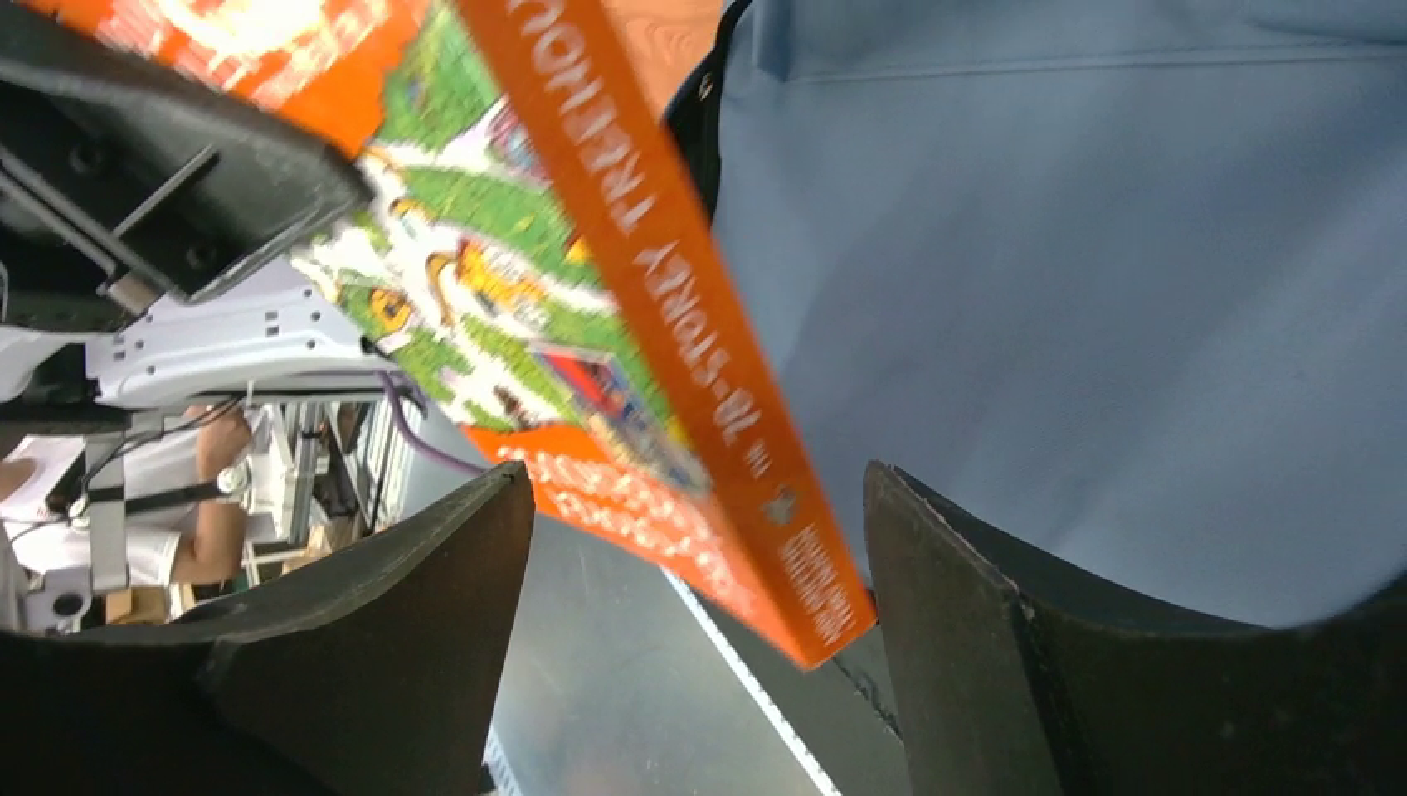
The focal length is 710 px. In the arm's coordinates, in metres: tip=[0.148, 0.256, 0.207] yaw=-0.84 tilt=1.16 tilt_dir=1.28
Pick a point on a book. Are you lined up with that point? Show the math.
Book: pixel (525, 272)
Where the gripper would land if lowered vertically: (677, 479)
Error right in the picture: about 0.001 m
Error up in the picture: about 0.040 m
Picture right, in the arm's axes = (cos(yaw), sin(yaw)) = (cos(-0.84), sin(-0.84)) = (0.667, -0.745)
Picture up, in the arm's axes = (-sin(yaw), cos(yaw)) = (0.745, 0.667)
Move = error right * picture right + error up * picture up = 0.001 * (0.667, -0.745) + 0.040 * (0.745, 0.667) = (0.030, 0.026) m
Target = tip + move = (0.148, 0.256) + (0.030, 0.026) = (0.178, 0.282) m
Length of the move = sqrt(0.030^2 + 0.026^2) = 0.040 m
Lined up (within 0.02 m)? 0.040 >= 0.02, so no
